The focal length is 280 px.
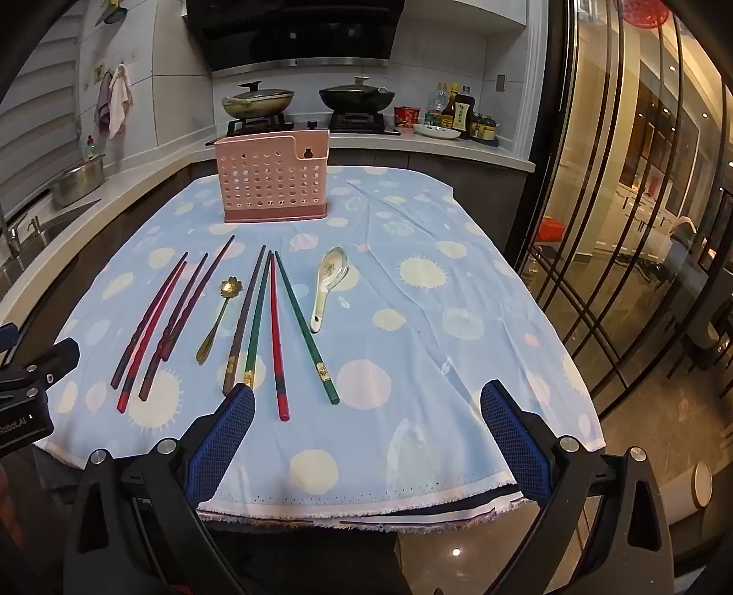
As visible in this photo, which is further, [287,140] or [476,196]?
[476,196]

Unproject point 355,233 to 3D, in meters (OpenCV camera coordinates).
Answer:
(-0.020, -0.114, 0.425)

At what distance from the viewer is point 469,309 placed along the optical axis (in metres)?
0.31

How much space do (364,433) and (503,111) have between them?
1448 mm

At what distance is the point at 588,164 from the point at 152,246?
1.28m

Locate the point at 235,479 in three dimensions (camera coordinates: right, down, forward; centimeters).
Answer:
(-9.5, 12.3, 16.0)

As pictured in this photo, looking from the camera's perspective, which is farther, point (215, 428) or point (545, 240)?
point (545, 240)

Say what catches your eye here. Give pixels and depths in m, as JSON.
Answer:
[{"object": "white ceramic spoon", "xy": [326, 285], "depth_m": 0.326}]

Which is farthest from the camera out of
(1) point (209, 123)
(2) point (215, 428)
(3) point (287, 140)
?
(1) point (209, 123)

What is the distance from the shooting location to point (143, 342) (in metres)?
0.24

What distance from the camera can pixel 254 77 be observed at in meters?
1.00

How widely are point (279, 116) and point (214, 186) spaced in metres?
0.74

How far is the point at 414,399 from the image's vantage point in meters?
0.22

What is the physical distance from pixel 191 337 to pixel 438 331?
0.26 meters

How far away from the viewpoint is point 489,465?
0.591ft

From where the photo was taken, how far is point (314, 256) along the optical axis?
370 mm

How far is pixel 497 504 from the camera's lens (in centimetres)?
15.9

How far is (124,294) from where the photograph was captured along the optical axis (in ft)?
0.95
